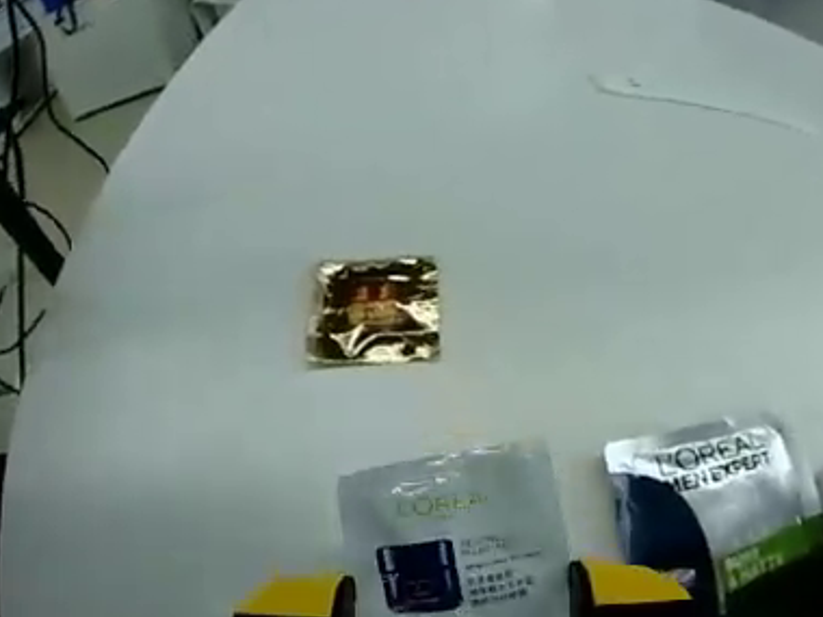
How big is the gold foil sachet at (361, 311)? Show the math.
Actual span ≈ 6.2 cm
Opposite edges: (315, 311), (438, 311)
Apparent span = 438 - 315 = 123 px
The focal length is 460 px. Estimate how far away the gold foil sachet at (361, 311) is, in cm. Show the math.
Depth = focal length · actual span / apparent span = 460 · 6.2 / 123 = 23.2 cm
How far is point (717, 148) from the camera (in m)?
0.32
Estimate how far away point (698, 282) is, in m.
0.24
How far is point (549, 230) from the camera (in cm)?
25.4
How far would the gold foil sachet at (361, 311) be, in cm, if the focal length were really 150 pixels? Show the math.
Depth = focal length · actual span / apparent span = 150 · 6.2 / 123 = 7.6 cm
